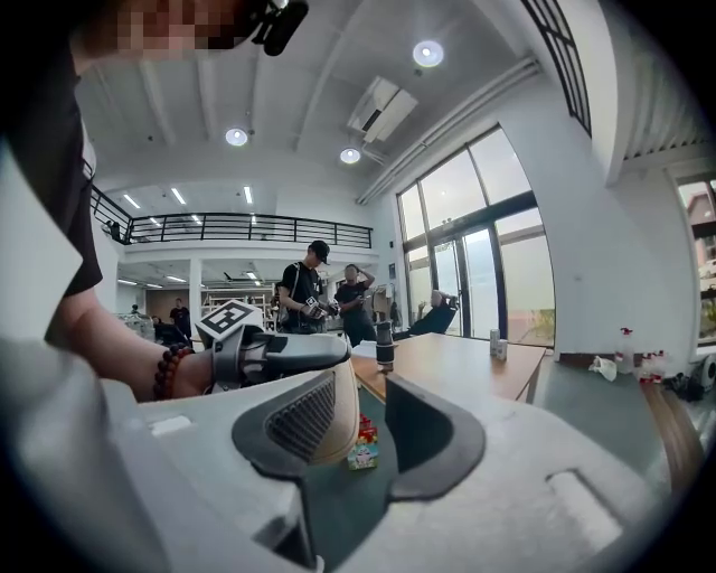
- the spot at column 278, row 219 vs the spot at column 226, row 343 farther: The spot at column 278, row 219
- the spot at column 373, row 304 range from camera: 4899 millimetres
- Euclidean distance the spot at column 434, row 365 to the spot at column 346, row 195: 5891 millimetres
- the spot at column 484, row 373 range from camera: 609 millimetres
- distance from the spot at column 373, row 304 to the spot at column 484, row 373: 4298 millimetres
